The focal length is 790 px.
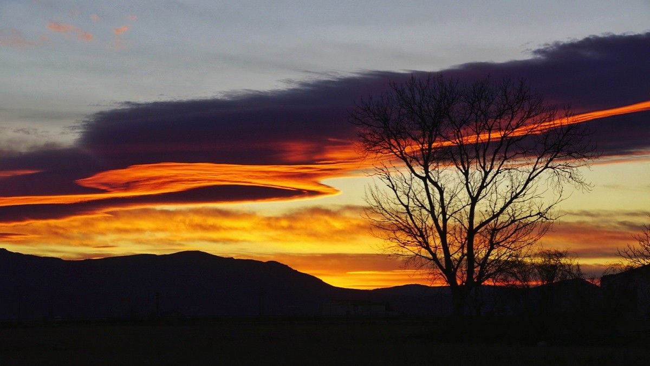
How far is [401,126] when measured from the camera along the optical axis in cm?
3853

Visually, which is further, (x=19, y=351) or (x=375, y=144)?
(x=375, y=144)

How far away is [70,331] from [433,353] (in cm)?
3105

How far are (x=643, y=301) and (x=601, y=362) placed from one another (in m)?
59.3

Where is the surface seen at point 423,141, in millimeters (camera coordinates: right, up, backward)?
(4804, 2000, -38250)

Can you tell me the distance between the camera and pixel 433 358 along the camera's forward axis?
1022 inches

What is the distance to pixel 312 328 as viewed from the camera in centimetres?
5234

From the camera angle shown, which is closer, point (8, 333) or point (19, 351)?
point (19, 351)

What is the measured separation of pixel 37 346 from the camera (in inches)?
1328

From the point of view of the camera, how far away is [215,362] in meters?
24.5

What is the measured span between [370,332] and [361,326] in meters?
10.5

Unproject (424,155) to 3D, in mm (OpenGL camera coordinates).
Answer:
(4848, 1314, -38188)

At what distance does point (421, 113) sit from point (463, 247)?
6772 mm

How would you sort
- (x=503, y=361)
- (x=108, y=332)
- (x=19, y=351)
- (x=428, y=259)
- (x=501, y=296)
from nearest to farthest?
(x=503, y=361)
(x=19, y=351)
(x=428, y=259)
(x=108, y=332)
(x=501, y=296)

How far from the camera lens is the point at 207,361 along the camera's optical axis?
979 inches

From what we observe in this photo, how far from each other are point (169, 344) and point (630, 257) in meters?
36.3

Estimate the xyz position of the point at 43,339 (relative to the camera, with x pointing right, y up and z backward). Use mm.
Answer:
(-14394, -7965, -40188)

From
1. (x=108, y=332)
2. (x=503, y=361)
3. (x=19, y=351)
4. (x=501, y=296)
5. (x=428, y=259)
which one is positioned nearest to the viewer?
(x=503, y=361)

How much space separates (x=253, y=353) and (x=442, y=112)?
1594 cm

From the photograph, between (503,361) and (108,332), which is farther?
(108,332)

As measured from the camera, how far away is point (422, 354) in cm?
2770

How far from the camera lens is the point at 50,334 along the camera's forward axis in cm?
4644

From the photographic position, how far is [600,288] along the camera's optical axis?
56812 millimetres
